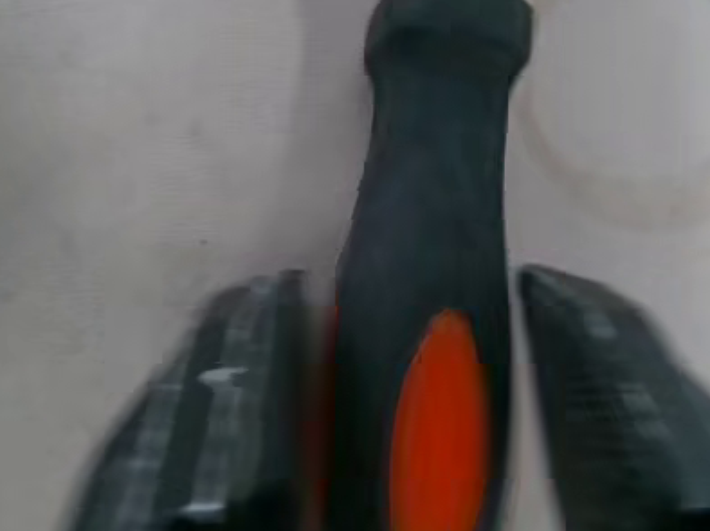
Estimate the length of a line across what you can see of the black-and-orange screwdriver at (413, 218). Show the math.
Physical size ≈ 2.0 cm
Edges: (354, 215), (504, 224)
Size in pixels = √((504 - 354)² + (224 - 215)²) = 150 px
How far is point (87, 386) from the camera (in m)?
0.100
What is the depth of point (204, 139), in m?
0.108
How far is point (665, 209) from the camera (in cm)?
12.2
